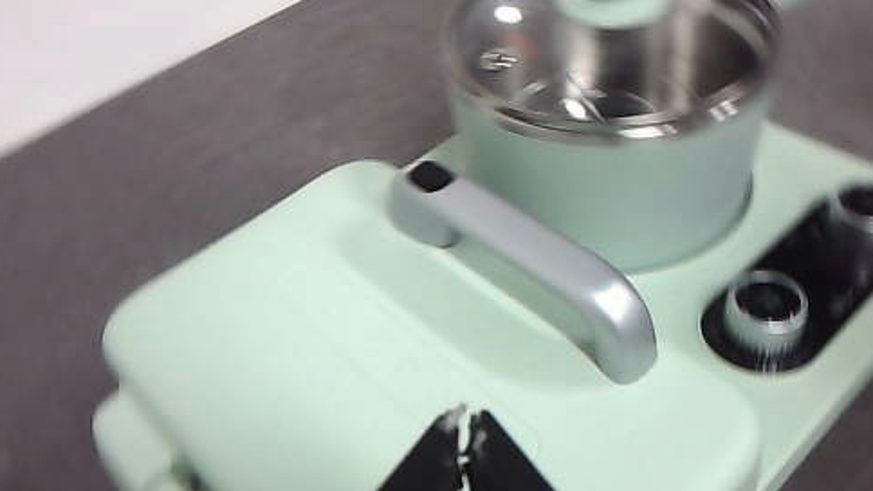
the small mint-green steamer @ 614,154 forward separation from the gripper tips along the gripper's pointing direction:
9.2 in
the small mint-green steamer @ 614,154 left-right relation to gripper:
right
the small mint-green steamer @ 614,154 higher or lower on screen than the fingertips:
higher
